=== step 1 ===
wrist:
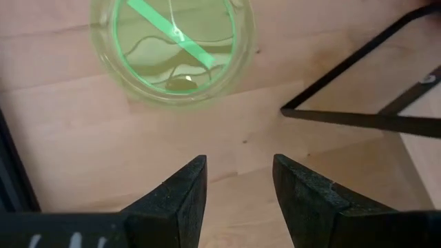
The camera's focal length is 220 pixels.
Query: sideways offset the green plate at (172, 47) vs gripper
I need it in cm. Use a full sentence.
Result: The left-right offset of the green plate at (172, 47) with respect to the end effector is 6.2 centimetres left.
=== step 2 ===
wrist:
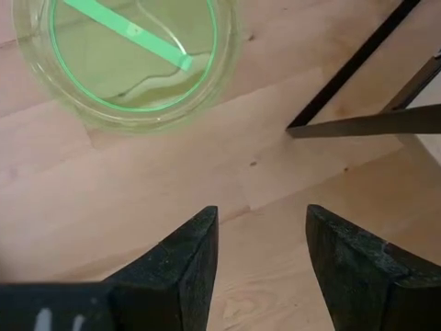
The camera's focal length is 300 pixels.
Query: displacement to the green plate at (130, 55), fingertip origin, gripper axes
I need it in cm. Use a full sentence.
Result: Measured from the fingertips in the gripper frame, the green plate at (130, 55) lies 9.3 centimetres left, 5.9 centimetres up and 14.6 centimetres forward.
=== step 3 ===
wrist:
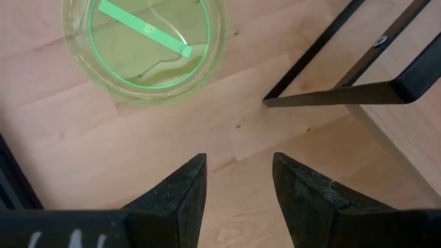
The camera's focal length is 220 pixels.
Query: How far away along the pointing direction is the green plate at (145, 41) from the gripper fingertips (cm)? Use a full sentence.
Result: To be level with the green plate at (145, 41), the gripper must still advance 15.0 centimetres.
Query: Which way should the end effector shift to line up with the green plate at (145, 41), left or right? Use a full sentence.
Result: Aligning the TCP with the green plate at (145, 41) requires a shift to the left.
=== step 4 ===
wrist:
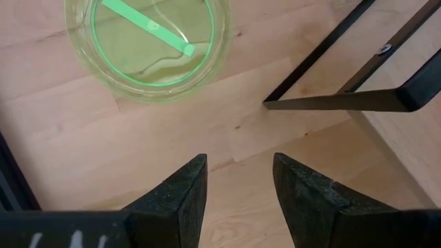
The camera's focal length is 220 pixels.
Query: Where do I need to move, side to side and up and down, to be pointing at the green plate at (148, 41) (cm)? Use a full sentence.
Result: Lining the jaws up with the green plate at (148, 41) requires a translation of 8.7 centimetres left and 5.9 centimetres up.
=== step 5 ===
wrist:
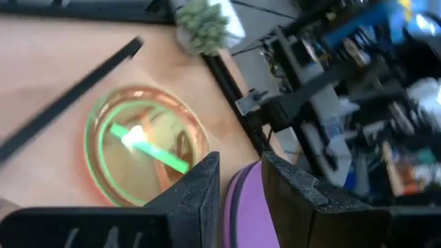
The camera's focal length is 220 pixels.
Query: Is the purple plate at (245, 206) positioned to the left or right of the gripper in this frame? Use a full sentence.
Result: To center on the purple plate at (245, 206), the arm must translate right.
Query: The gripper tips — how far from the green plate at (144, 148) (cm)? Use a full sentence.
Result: Measured from the fingertips, the green plate at (144, 148) is 16.9 centimetres away.
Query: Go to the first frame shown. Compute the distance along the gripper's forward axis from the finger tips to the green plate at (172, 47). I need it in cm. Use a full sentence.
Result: The axial distance from the jaws to the green plate at (172, 47) is 14.7 centimetres.
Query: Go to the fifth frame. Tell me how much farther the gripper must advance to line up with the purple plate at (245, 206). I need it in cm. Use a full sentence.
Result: For the fingertips to be even with the purple plate at (245, 206), the arm must advance 12.5 centimetres.
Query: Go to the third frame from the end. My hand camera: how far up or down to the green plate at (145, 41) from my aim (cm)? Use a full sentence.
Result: Relative to where the jaws point in the wrist view, the green plate at (145, 41) is 5.9 centimetres up.
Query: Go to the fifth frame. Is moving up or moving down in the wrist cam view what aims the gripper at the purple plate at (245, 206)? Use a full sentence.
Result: To point straight at the purple plate at (245, 206), the robot's hand shifts in its camera picture down.
